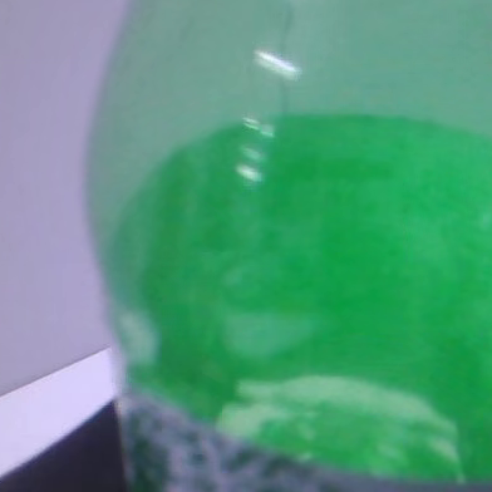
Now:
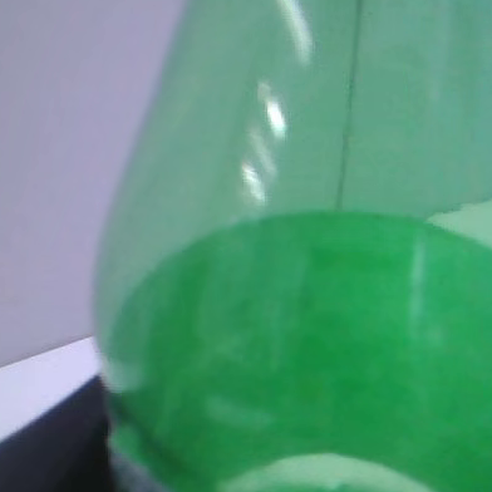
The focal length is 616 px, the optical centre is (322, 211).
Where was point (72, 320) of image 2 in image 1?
[48, 360]
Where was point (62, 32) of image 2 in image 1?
[16, 106]
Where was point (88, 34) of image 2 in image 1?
[40, 105]
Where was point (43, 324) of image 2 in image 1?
[22, 366]
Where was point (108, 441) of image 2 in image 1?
on the gripper
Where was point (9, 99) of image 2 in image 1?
out of view
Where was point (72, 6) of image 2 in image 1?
[23, 83]
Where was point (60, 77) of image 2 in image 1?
[18, 145]
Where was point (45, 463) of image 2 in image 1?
on the gripper
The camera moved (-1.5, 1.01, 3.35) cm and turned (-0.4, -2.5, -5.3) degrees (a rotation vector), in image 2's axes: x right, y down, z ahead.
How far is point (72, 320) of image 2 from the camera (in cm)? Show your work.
In image 1: (48, 360)
Lens distortion: small
Without the rotation = (48, 360) rotated by (0.4, 2.5, 5.3) degrees = (68, 329)
Parallax in y = 329 − 320 = 9 px, too small to triangulate
Depth ≈ 28.8 cm
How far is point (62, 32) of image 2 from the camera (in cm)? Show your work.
In image 1: (16, 106)
Lens distortion: small
Without the rotation = (16, 106) rotated by (0.4, 2.5, 5.3) degrees = (59, 78)
Parallax in y = 78 − 32 = 46 px
Pixels from centre = 78 − 211 = -133 px
Depth = (focal length × move down − pixels from centre × move ahead) ÷ parallax = (616 × 1.01 − (-133) × 3.35) ÷ 46 = (622.16 − (-445.55)) ÷ 46 = 1067.71 ÷ 46 = 23.2 cm
